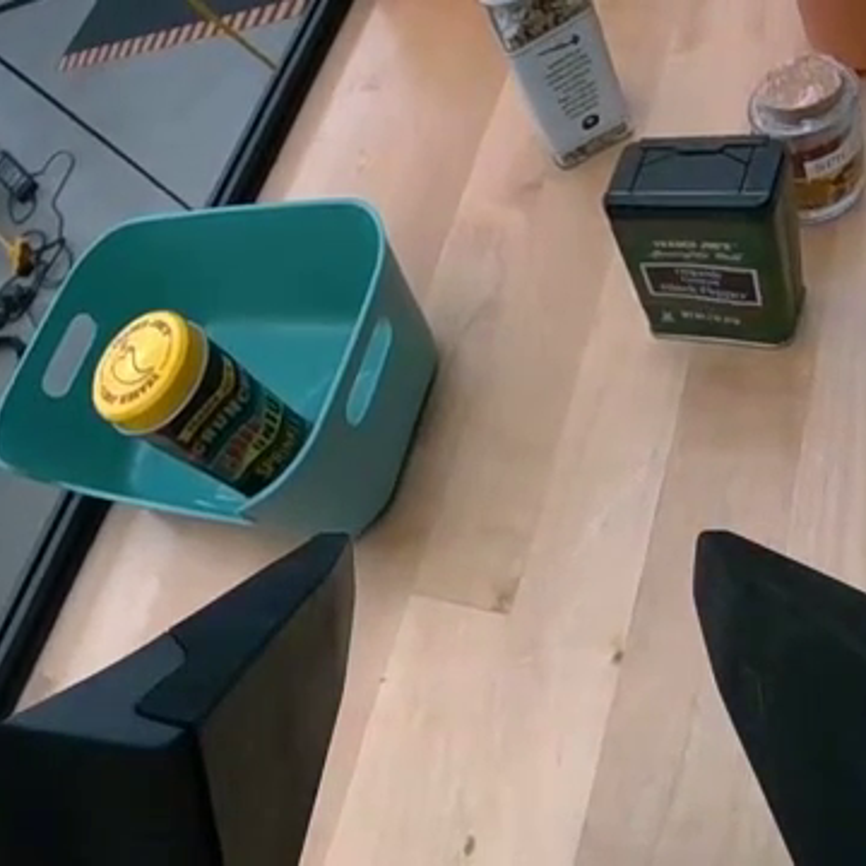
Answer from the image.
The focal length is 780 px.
Looking from the camera, on which side of the small cork-topped jar at x=804, y=107 would you find the yellow lid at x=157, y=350, left or right? -> left
Camera's view: is rightward or leftward the way to push the yellow lid so it ends up touching the small cork-topped jar at x=804, y=107? -> rightward
If this image loads line by line from the top down, which of the yellow-topped jar at x=179, y=395 or the small cork-topped jar at x=804, y=107 appears on screen first? -> the small cork-topped jar
